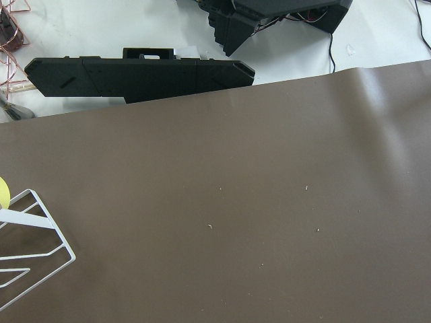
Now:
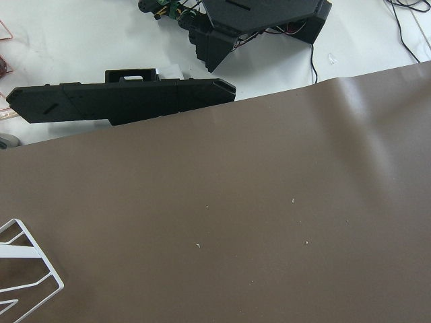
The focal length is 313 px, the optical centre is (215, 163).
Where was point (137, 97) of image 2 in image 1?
[156, 76]
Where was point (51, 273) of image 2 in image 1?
[64, 245]
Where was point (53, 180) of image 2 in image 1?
[68, 153]
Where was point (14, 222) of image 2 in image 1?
[28, 192]
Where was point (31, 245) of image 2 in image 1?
[45, 215]
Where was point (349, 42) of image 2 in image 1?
[368, 34]
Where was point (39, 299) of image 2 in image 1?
[50, 269]
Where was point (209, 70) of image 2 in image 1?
[227, 54]
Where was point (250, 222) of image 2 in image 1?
[263, 206]
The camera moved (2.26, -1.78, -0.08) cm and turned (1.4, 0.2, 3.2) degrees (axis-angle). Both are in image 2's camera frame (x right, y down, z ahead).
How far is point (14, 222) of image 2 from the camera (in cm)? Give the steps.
In image 1: (28, 192)
Lens distortion: small
Without the rotation = (28, 192) rotated by (-1.4, -0.2, -3.2) degrees = (28, 210)
Shift in x = 28 - 14 = 14 px
Pixels from centre = 28 - 215 = -187 px
Depth = (focal length * move right - pixels from centre * move ahead) / shift = (313 * 2.26 - (-187) * (-0.08)) / 14 = (707.38 - 14.96) / 14 = 692.42 / 14 = 49.5 cm
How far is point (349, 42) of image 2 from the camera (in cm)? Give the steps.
In image 1: (368, 34)
Lens distortion: small
Without the rotation = (368, 34) rotated by (-1.4, -0.2, -3.2) degrees = (358, 35)
Shift in x = 358 - 349 = 9 px, too small to triangulate
Depth ~ 77.1 cm
